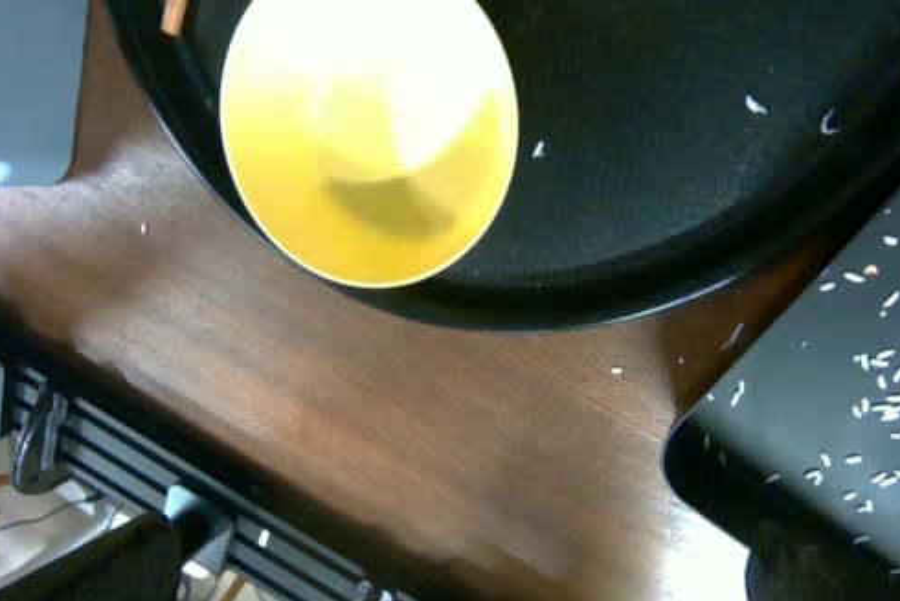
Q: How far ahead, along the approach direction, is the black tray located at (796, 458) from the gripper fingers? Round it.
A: About 6 inches
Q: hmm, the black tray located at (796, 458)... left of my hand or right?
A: Right
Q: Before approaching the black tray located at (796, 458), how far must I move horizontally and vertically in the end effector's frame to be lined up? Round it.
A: 6 inches to the right, then 3 inches down
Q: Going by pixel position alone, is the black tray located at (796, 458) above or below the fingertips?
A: Above
